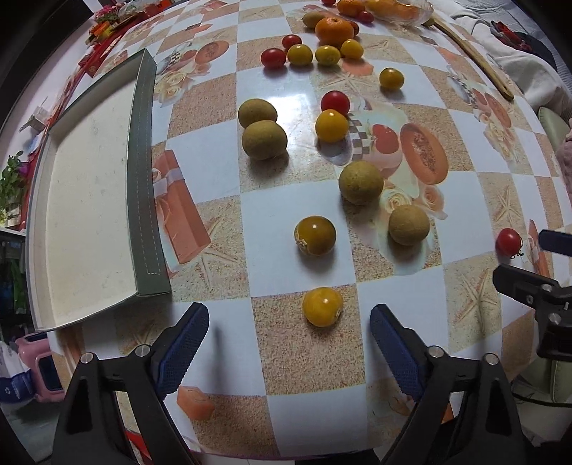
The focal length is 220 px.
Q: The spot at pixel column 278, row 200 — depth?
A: 13.6 centimetres
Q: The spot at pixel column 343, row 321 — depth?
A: 12.3 centimetres
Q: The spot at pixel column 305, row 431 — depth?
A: 10.9 centimetres
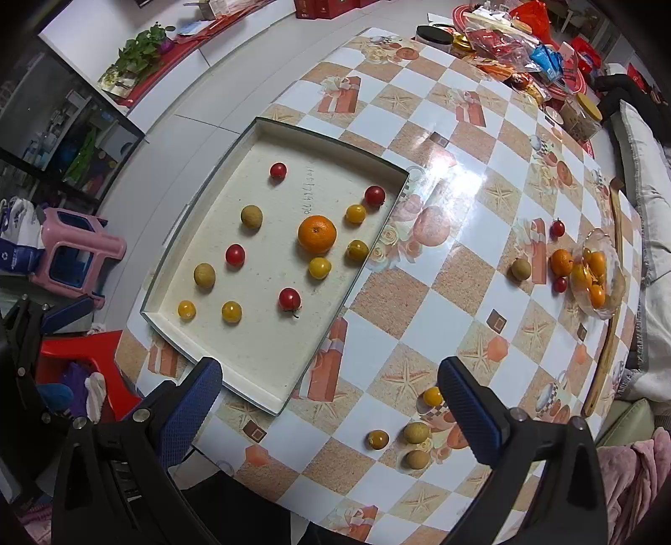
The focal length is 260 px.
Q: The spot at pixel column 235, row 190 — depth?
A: 29.4 centimetres
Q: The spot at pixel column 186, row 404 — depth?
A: 7.5 centimetres
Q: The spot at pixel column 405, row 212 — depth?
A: 28.0 centimetres
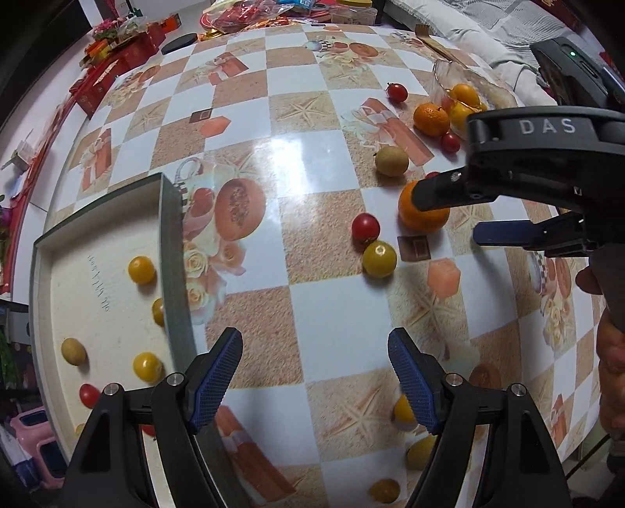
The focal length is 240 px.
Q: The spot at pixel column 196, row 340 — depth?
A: 15.0 centimetres
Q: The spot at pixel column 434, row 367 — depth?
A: 8.0 centimetres
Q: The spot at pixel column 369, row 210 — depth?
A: 17.4 centimetres
